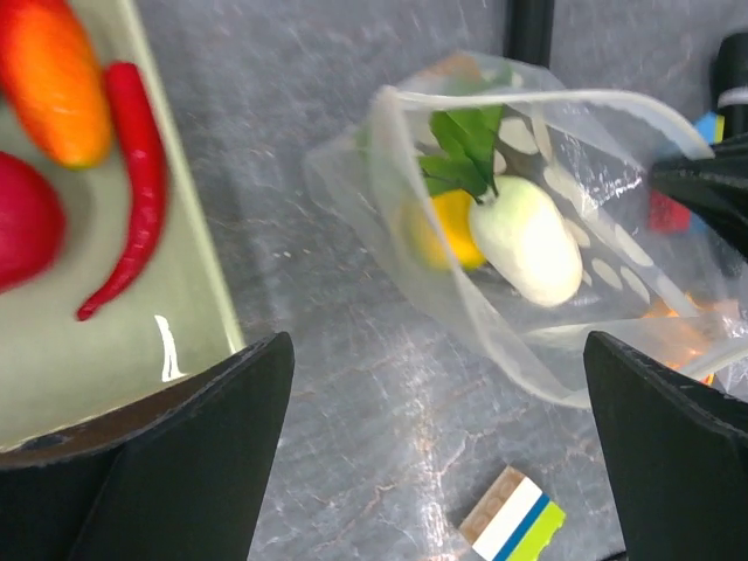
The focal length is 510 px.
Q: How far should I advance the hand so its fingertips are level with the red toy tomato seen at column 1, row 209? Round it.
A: Around 11cm forward.
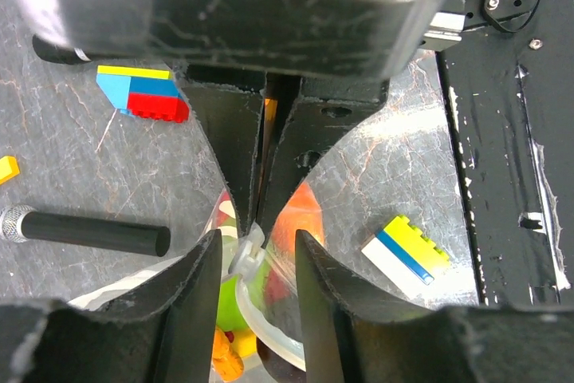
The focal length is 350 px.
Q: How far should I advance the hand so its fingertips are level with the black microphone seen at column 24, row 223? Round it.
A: Around 16cm forward.
